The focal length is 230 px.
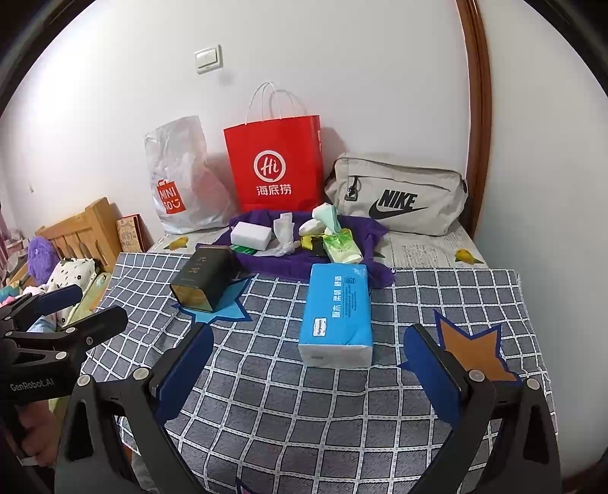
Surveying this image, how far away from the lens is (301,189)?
0.576m

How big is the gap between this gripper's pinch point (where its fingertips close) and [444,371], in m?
0.078

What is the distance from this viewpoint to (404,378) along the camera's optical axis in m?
0.252

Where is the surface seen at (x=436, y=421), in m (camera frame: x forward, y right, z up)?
(0.193, 0.149, -0.190)

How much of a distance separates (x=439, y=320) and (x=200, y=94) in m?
0.850

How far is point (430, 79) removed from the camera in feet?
1.502

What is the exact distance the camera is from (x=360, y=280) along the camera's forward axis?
1.096 feet

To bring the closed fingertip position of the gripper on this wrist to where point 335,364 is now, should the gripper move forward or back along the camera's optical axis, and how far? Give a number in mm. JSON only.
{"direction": "forward", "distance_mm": 148}

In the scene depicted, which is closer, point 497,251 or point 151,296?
point 151,296

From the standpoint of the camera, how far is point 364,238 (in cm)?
49.2

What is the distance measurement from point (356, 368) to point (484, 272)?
32.0 cm

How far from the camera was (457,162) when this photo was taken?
59.0 centimetres

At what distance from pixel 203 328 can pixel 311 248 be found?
37.9 cm

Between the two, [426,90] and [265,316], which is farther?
[426,90]

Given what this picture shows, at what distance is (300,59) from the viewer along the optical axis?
47.4 centimetres

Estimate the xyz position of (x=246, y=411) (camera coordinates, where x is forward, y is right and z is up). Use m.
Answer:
(0.239, -0.079, -0.191)

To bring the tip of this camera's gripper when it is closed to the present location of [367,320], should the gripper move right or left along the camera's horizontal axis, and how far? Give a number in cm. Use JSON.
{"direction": "right", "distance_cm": 7.1}

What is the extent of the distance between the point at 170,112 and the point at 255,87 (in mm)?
318

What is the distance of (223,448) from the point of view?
0.191 meters

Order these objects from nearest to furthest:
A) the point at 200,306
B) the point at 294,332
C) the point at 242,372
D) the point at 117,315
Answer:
the point at 117,315 < the point at 242,372 < the point at 294,332 < the point at 200,306

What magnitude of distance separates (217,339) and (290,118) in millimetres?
486

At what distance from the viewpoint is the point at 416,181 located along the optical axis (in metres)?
0.500

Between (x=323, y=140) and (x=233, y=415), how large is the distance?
674 millimetres

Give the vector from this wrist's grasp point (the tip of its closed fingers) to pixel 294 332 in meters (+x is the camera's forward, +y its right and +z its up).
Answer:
(0.212, -0.023, -0.075)

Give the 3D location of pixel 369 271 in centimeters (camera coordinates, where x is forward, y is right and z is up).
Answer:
(39.5, 10.4, -2.3)

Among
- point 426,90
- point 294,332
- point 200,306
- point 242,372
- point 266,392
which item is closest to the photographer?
point 266,392
